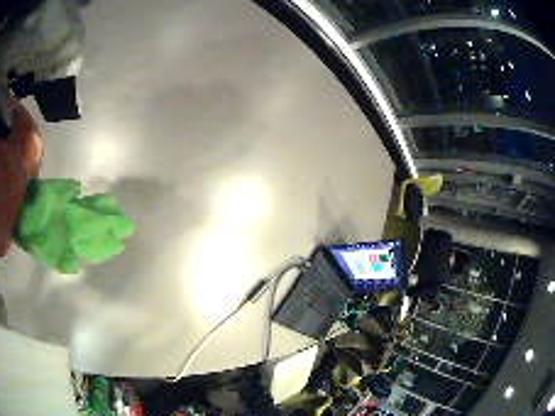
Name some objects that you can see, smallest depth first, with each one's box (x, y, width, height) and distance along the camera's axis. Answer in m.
1. white cable: [166, 257, 142, 125]; 0.424 m
2. yellow chair: [384, 174, 59, 95]; 1.036 m
3. yellow chair: [333, 365, 29, 24]; 2.259 m
4. yellow chair: [377, 289, 26, 17]; 2.575 m

